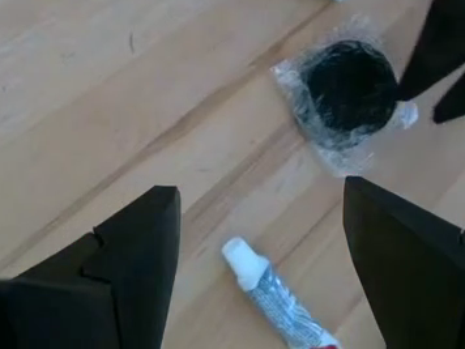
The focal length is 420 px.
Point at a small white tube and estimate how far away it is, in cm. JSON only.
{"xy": [282, 315], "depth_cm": 25.7}
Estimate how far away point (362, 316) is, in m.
0.309
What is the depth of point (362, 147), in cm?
32.3
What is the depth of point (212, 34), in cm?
28.3
